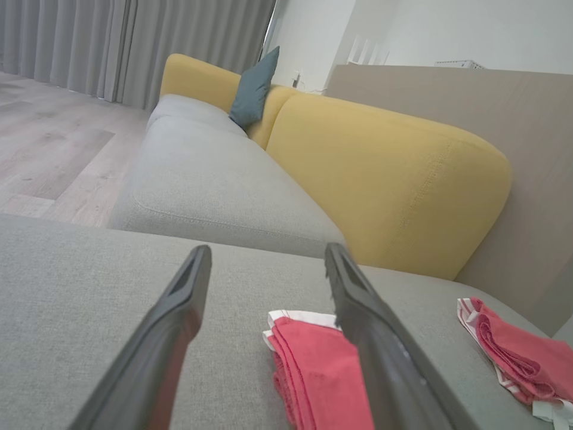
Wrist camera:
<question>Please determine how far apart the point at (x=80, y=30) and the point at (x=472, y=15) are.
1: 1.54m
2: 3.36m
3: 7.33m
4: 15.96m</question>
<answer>2</answer>
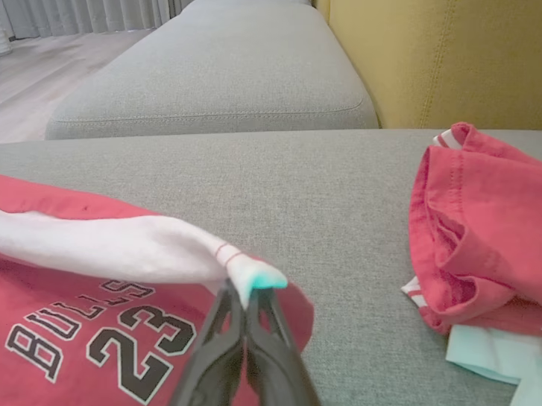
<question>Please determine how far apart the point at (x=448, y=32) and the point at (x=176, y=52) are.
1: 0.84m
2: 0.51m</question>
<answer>2</answer>
